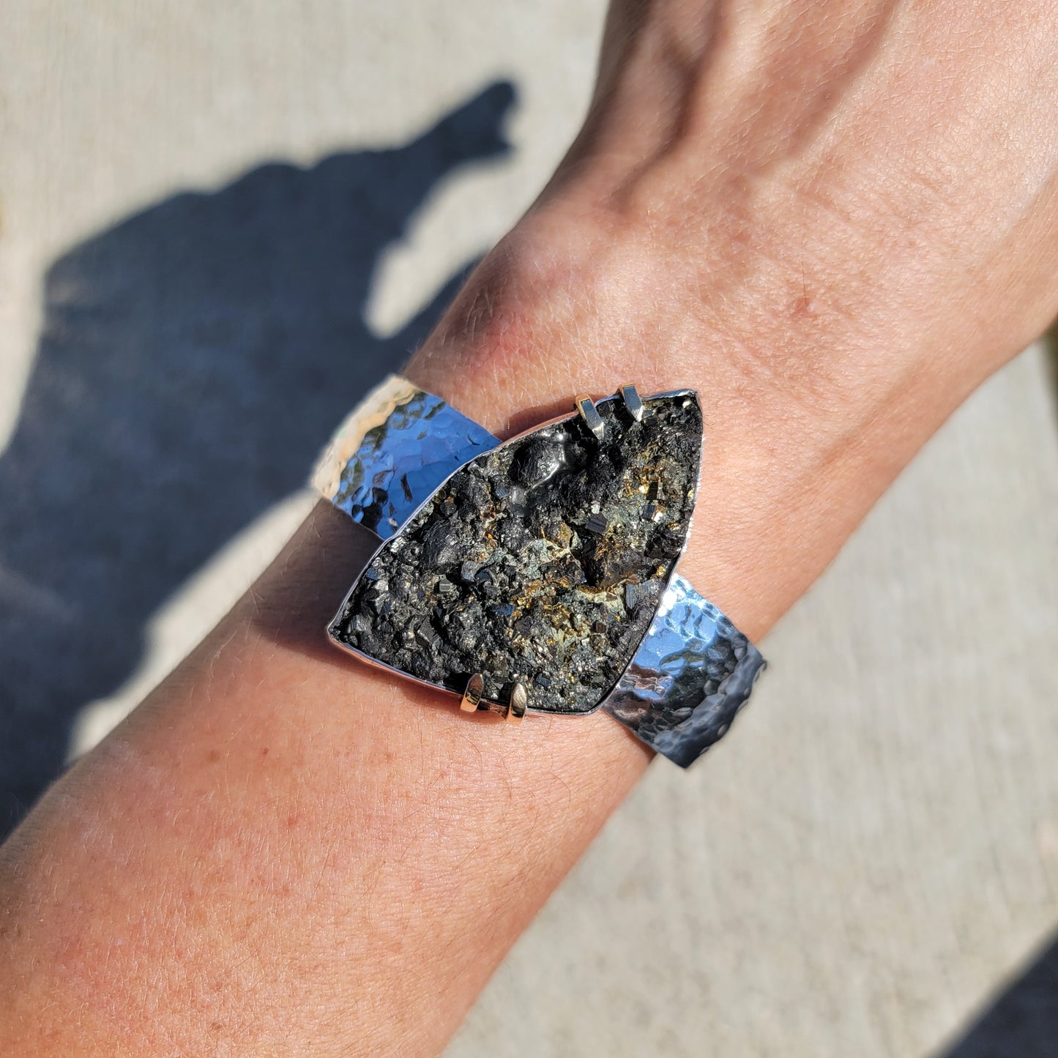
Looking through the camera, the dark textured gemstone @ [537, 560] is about 16.2cm away.
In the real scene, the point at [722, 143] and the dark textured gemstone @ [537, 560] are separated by 6.7cm, point to point.
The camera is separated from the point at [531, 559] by 16.2cm.
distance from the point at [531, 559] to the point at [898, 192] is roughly 7.1cm
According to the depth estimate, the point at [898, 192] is 17.9cm from the camera.
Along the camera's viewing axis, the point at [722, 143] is 18.5cm out.
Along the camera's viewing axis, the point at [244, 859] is 15.8cm out.
